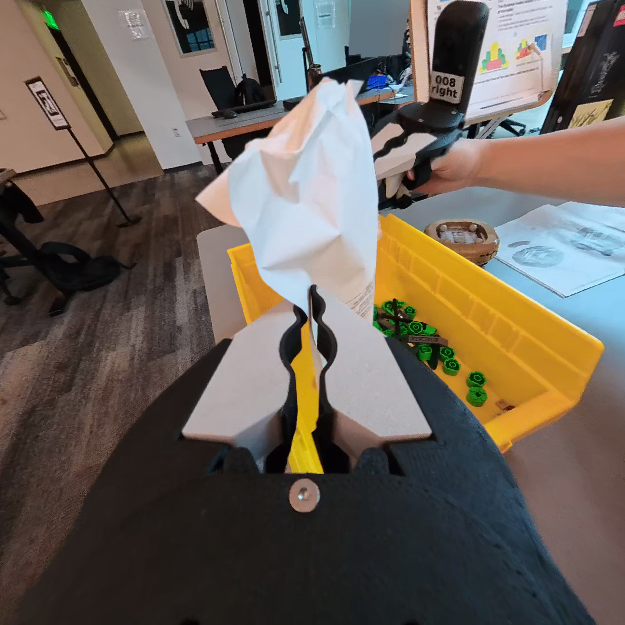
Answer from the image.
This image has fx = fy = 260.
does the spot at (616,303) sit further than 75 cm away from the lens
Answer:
No.
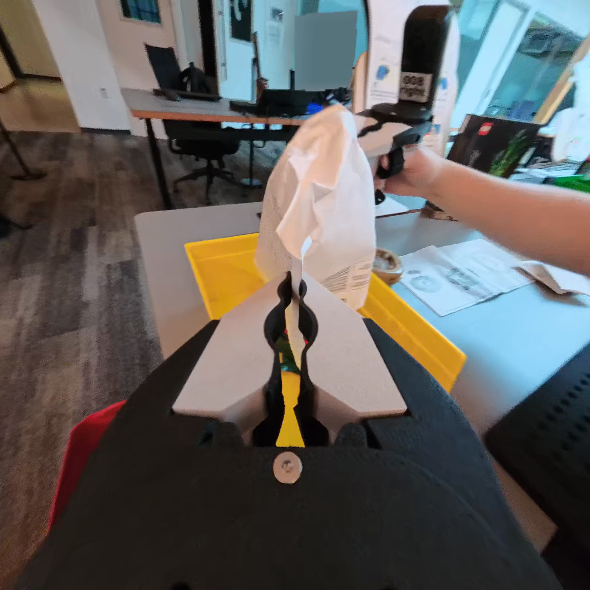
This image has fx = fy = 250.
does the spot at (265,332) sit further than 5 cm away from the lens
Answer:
Yes.
